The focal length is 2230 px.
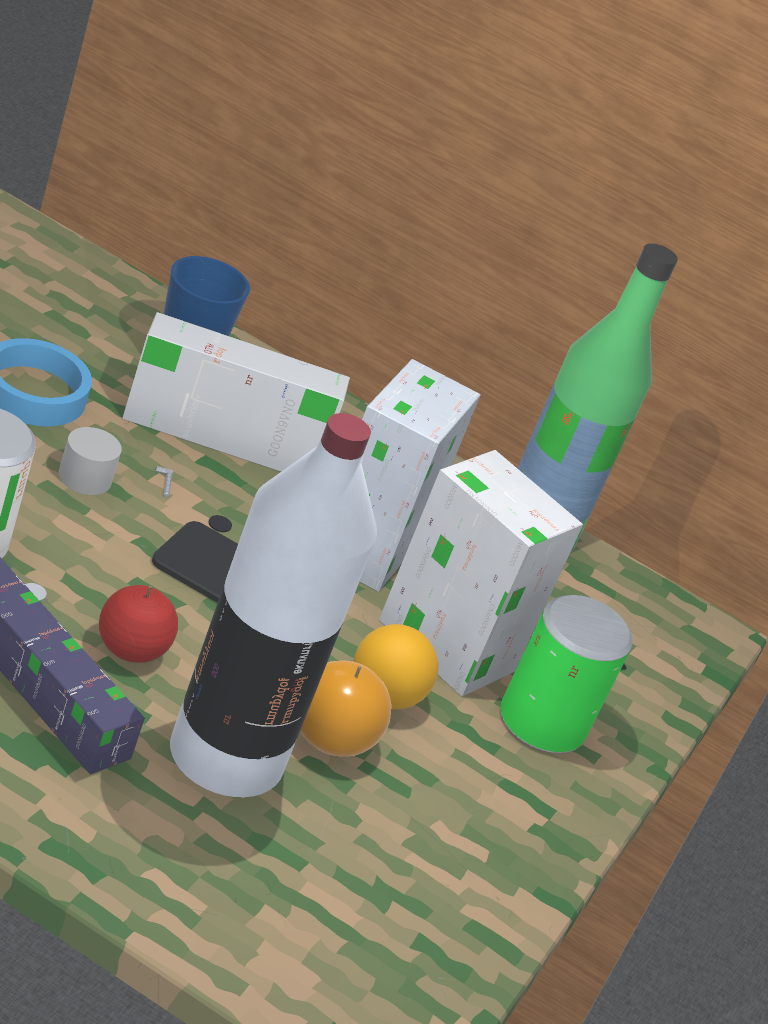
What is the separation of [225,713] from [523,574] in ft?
0.919

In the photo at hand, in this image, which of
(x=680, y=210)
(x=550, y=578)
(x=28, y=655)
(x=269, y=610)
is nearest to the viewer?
(x=269, y=610)

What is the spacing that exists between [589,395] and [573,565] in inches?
7.06

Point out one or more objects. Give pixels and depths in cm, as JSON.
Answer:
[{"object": "ball", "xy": [400, 662], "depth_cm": 171.2}]

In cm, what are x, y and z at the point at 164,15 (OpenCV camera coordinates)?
(-22.9, -51.7, 232.0)

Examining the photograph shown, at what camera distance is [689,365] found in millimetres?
2208

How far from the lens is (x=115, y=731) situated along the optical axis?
1583 mm

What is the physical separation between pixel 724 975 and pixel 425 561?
4.644ft

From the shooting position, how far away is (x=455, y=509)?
174.5cm

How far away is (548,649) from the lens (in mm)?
1723

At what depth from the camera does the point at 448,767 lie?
172.3cm

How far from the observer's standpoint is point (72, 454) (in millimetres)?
1832

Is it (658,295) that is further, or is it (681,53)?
(681,53)

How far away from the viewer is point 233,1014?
1.469 meters

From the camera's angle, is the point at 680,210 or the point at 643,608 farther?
the point at 680,210

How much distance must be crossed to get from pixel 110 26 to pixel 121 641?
0.921 metres

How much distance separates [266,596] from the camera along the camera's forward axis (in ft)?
4.979

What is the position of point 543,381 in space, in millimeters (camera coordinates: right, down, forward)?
(164, -134, 2294)
